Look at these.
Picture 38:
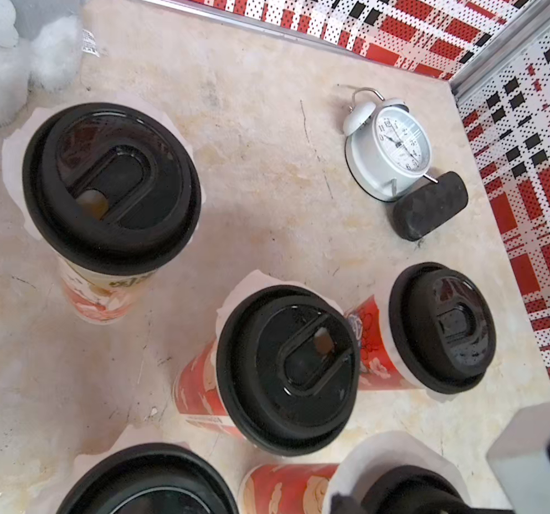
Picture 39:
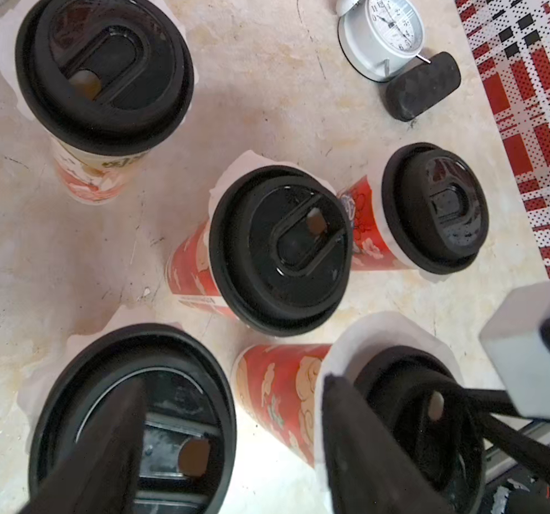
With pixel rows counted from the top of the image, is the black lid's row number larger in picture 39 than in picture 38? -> no
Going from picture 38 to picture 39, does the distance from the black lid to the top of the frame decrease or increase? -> decrease
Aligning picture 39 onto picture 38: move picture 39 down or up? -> down
